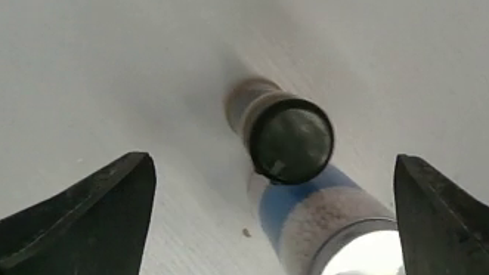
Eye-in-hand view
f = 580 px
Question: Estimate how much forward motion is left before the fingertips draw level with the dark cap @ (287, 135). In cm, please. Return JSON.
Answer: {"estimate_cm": 7.0}

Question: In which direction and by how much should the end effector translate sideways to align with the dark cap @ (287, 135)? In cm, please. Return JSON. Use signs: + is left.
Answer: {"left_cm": -0.2}

